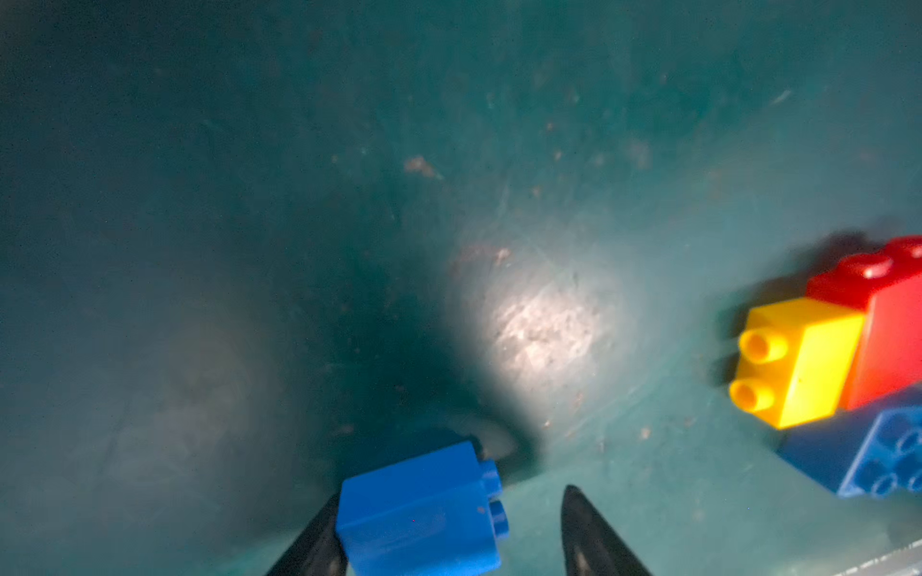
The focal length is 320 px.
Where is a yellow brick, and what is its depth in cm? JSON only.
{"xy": [798, 341], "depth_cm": 8.7}
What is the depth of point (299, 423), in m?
0.085
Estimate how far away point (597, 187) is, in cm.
7.9
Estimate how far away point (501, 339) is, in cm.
8.8
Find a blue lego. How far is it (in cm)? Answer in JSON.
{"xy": [420, 521], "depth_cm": 8.1}
